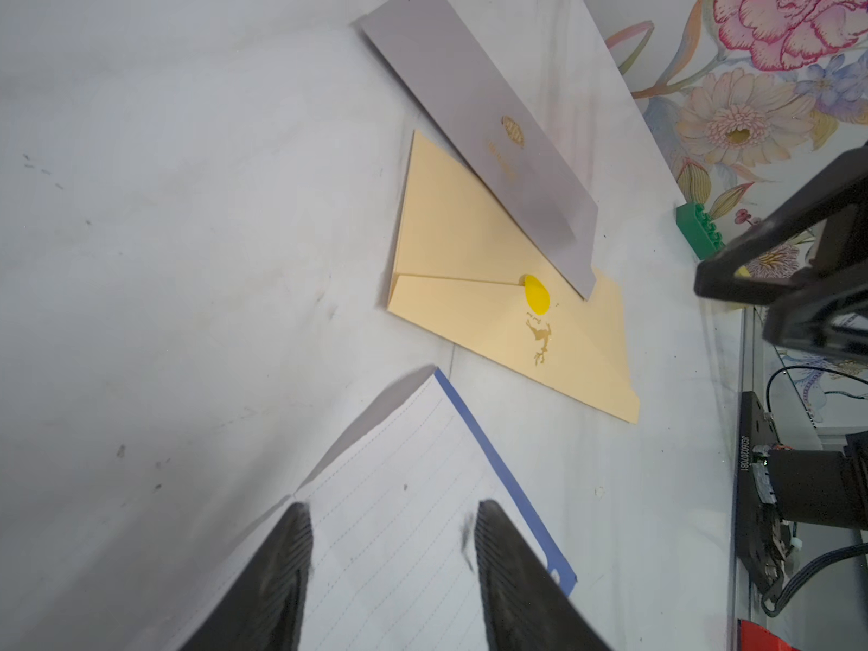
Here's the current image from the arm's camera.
[request] The grey envelope @ (478, 129): how far in front of the fingers, along the direction the hand points (centimeters)?
[reply] That'd be 20.9 cm.
[request] camera view, up or down, to get the fingers pointed at the grey envelope @ (478, 129)
[reply] Up, in its own frame.
[request] For alignment with the grey envelope @ (478, 129), is a rightward move of the end effector required?
[reply] Yep
